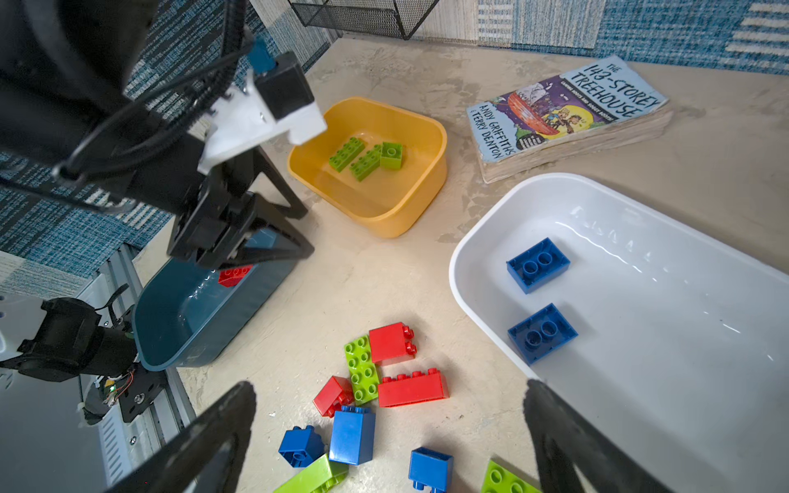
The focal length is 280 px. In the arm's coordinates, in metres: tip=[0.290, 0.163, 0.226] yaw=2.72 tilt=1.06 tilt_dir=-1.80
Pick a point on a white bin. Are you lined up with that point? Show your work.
White bin: pixel (469, 240)
Going straight down, the gripper lands at: (465, 423)
Gap right in the image ≈ 0.033 m
Gap up in the image ≈ 0.145 m
Image right, in the arm's axes = (cos(yaw), sin(yaw)) = (cos(2.72), sin(2.72)) = (-0.912, 0.409)
Image up, in the arm's axes = (-sin(yaw), cos(yaw)) = (-0.409, -0.912)
Move = gap right * image right + gap up * image up = 0.033 * (-0.912, 0.409) + 0.145 * (-0.409, -0.912) = (-0.089, -0.119) m
Goal = tip + move = (0.290, 0.163) + (-0.089, -0.119) = (0.201, 0.044) m
Distance to move = sqrt((-0.089)^2 + (-0.119)^2) = 0.149 m
Lined up (within 0.02 m)? 0.149 >= 0.02, so no
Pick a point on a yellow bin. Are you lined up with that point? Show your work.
Yellow bin: pixel (441, 140)
Going straight down, the gripper lands at: (465, 423)
Gap right in the image ≈ 0.018 m (as if seen from straight overhead; perspective puts the point's pixel left of the landing spot)
Gap up in the image ≈ 0.297 m
Image right, in the arm's axes = (cos(yaw), sin(yaw)) = (cos(2.72), sin(2.72)) = (-0.912, 0.409)
Image up, in the arm's axes = (-sin(yaw), cos(yaw)) = (-0.409, -0.912)
Move = gap right * image right + gap up * image up = 0.018 * (-0.912, 0.409) + 0.297 * (-0.409, -0.912) = (-0.138, -0.264) m
Goal = tip + move = (0.290, 0.163) + (-0.138, -0.264) = (0.152, -0.101) m
Distance to move = sqrt((-0.138)^2 + (-0.264)^2) = 0.298 m
Lined up (within 0.02 m)? 0.298 >= 0.02, so no
